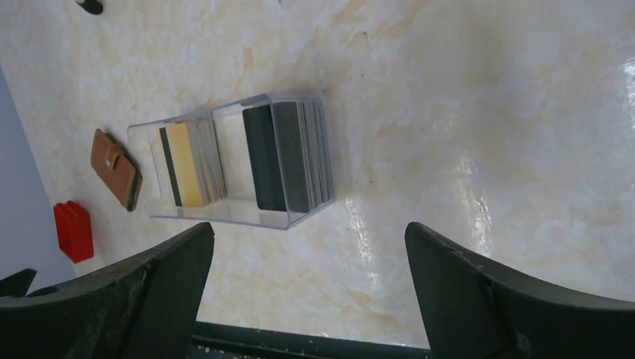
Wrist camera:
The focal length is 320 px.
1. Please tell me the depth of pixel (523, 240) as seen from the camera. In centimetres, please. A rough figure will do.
It's 20 cm away.
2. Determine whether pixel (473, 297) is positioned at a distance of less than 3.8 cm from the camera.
No
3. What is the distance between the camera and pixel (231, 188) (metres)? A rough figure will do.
That's 0.35 m.
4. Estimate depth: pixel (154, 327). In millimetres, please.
92 mm, roughly.
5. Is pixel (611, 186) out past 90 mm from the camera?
Yes
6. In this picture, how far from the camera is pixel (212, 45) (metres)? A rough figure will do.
Pixel (212, 45) sits about 0.32 m away.
